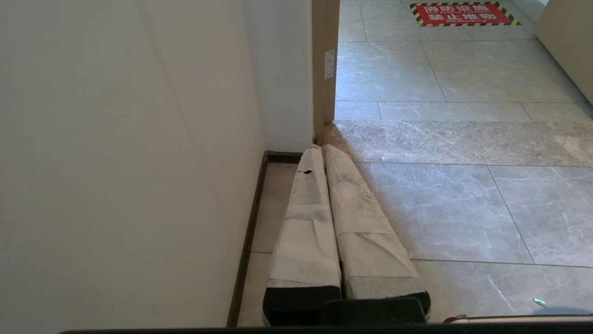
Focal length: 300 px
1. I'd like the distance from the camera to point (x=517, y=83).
54.6 inches
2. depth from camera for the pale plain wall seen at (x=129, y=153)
12.8 inches
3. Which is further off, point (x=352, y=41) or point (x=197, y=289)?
Point (x=352, y=41)
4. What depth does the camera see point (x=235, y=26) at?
27.2 inches
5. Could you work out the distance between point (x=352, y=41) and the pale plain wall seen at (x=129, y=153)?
66.4 inches
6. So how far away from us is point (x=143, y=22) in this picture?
13.6 inches
